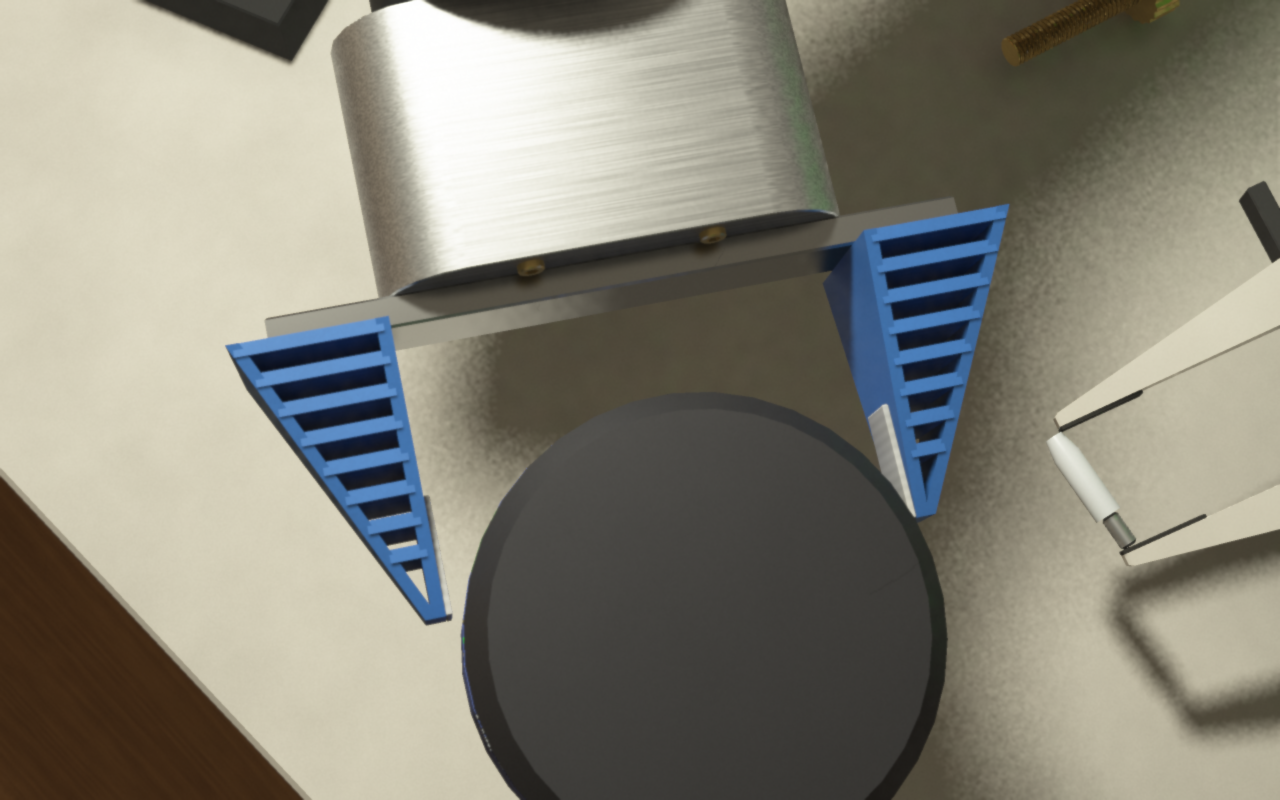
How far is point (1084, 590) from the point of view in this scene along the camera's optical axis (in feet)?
1.945

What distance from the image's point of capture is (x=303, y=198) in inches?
25.39

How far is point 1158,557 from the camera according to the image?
504 millimetres

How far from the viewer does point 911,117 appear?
65.5 cm

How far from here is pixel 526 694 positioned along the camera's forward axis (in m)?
0.285

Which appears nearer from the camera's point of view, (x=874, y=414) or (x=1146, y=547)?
(x=874, y=414)

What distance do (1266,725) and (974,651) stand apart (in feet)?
0.329

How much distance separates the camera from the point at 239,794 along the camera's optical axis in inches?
51.04

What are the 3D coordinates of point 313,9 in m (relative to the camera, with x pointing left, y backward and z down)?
(0.127, -0.663, -0.152)

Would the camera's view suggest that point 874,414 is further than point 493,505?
No

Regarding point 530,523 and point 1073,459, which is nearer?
point 530,523

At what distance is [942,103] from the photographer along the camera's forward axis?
0.657 m

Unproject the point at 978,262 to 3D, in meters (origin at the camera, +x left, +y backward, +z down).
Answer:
(-0.063, -0.319, -0.026)

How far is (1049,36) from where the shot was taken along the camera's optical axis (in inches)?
25.45

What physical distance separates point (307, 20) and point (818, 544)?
17.12 inches

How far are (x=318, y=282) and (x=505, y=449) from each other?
0.097 m

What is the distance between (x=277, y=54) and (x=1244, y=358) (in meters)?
0.384
